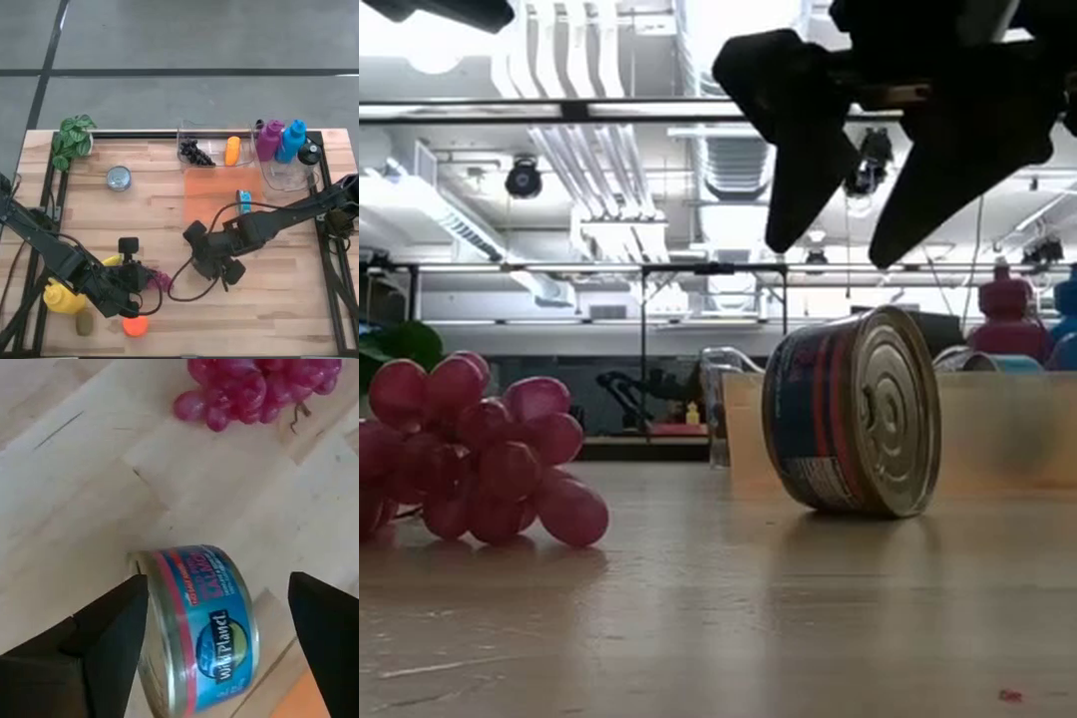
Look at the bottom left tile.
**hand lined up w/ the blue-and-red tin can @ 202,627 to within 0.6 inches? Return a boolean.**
false

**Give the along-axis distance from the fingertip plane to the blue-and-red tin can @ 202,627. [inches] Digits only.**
0.5

